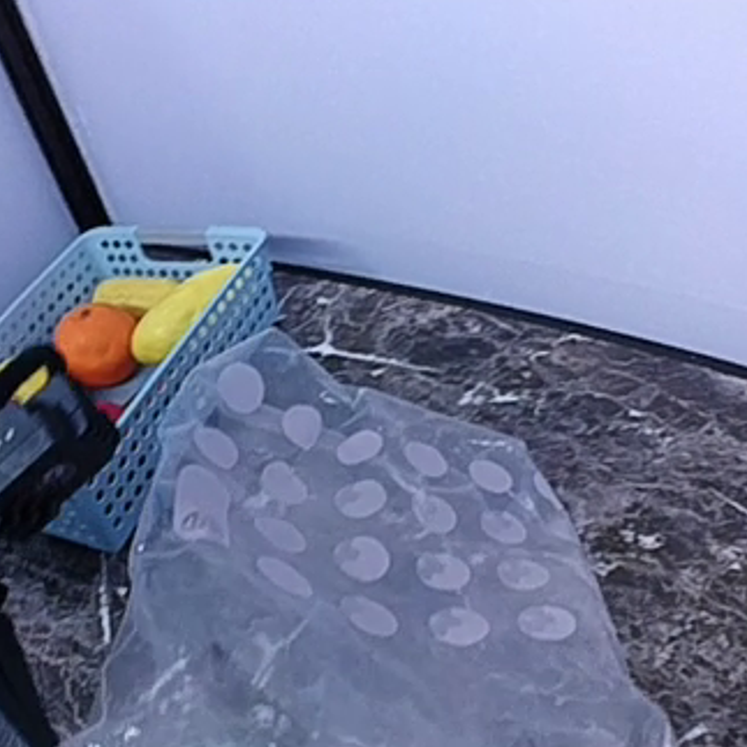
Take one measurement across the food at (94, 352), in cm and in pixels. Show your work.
Real span ~ 7.0 cm
Endpoints: (94, 304), (94, 387)
Span in the image = 387 - 304 = 83 px
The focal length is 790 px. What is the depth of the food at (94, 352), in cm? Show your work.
Depth = focal length * real span / span in the image = 790 * 7.0 / 83 = 66.6 cm
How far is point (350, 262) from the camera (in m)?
0.720
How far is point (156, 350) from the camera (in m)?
0.625
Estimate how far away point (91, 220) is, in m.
0.867
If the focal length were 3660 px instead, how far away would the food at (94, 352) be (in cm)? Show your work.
Depth = focal length * real span / span in the image = 3660 * 7.0 / 83 = 308.7 cm
